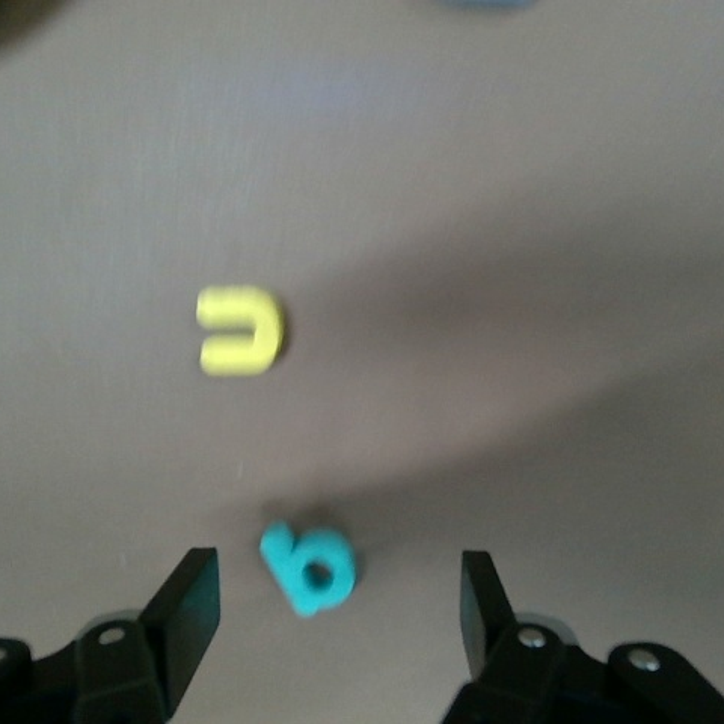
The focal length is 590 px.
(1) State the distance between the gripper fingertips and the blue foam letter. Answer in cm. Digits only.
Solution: 3.4
